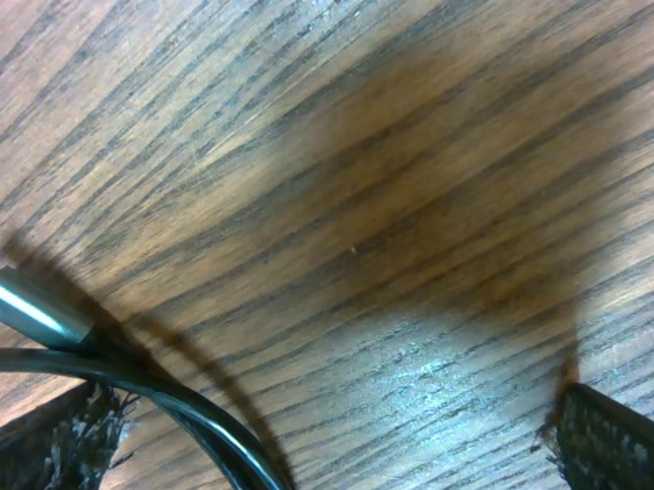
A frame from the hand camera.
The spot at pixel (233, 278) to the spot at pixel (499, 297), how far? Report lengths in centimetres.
~5 cm

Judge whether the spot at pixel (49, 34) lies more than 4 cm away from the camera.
Yes

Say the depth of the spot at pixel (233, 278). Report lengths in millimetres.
~93 mm

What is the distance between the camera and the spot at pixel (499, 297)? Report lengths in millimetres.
~87 mm

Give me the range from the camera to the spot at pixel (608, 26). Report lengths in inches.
~3 in

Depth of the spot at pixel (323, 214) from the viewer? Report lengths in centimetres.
~9 cm

